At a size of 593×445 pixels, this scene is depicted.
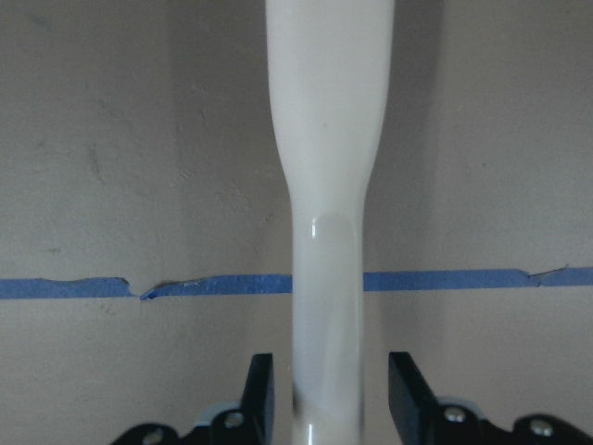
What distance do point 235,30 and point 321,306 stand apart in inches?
4.53

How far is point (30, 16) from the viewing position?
0.168m

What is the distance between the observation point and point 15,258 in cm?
19.3

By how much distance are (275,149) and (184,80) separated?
0.154ft

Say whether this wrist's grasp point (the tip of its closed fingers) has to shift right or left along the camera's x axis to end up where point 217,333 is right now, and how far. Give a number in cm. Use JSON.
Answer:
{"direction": "left", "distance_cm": 5.1}

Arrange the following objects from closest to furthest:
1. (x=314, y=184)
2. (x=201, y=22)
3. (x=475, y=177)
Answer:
(x=314, y=184)
(x=201, y=22)
(x=475, y=177)

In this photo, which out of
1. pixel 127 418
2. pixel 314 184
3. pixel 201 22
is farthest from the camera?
pixel 127 418

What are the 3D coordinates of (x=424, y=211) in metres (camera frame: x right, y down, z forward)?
(0.059, -0.006, 0.198)

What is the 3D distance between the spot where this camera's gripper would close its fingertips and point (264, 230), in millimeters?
71

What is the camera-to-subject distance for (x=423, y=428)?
11.5 centimetres

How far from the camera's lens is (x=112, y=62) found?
17.4 centimetres

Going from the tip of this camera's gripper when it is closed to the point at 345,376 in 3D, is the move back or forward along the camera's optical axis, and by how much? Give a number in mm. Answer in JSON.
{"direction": "back", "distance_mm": 23}

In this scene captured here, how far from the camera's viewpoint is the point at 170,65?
0.175m

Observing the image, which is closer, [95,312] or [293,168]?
[293,168]

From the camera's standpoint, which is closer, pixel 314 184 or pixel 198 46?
pixel 314 184

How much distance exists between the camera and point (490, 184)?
0.645 ft

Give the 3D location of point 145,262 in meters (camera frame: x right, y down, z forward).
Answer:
(-0.070, 0.018, 0.197)

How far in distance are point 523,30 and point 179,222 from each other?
0.554 ft

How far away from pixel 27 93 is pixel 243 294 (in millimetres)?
125

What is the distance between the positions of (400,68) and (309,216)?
0.285ft

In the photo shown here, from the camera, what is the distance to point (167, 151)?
18.5 cm

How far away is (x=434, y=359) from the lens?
0.721 ft

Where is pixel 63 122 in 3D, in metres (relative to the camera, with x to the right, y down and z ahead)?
(-0.098, -0.042, 0.179)

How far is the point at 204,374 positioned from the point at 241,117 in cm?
12.6

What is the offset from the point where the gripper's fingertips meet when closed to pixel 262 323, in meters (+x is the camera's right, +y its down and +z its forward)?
(-0.029, -0.010, 0.048)

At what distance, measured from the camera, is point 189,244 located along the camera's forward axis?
7.72 inches

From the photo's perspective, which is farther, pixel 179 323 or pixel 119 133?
pixel 179 323
